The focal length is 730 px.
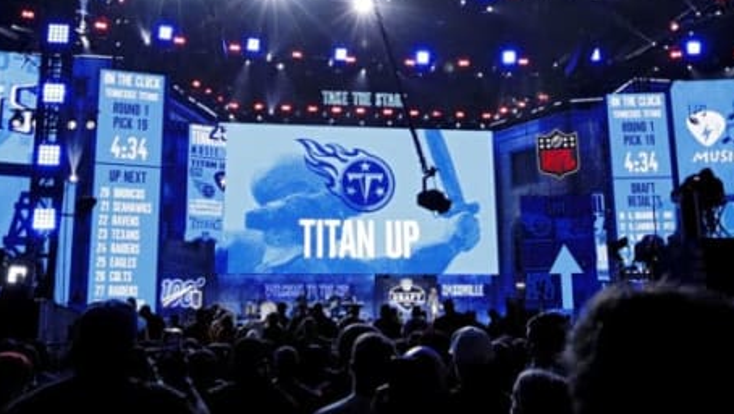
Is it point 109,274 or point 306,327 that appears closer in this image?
point 306,327

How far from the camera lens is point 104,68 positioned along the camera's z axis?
1605cm

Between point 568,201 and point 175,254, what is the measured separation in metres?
9.90

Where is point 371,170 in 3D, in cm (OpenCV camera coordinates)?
(11, -100, 1987)

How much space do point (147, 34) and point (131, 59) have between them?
83 centimetres

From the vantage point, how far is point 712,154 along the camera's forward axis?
19859mm

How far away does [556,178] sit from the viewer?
72.4ft

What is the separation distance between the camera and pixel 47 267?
11.5 m

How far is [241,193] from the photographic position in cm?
1913

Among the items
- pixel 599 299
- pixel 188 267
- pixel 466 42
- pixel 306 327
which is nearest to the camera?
pixel 599 299

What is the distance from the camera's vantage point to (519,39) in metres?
23.6

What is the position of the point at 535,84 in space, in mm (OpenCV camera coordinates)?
(5472, -3962, 23497)

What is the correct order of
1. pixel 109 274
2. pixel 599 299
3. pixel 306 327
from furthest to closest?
pixel 109 274 → pixel 306 327 → pixel 599 299

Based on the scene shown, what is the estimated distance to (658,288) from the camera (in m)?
1.04

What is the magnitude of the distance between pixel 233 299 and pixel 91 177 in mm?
6243

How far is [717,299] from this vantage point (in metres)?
0.97

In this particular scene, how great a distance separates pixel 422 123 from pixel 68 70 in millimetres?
11870

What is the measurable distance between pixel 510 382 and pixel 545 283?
23.0 ft

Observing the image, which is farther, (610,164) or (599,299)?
(610,164)

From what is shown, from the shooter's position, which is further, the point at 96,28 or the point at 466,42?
the point at 466,42

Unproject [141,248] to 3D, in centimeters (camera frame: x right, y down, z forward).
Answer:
(-487, 88, 1574)

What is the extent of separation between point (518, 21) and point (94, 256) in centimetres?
1511

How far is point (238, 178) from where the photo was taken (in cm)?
1912
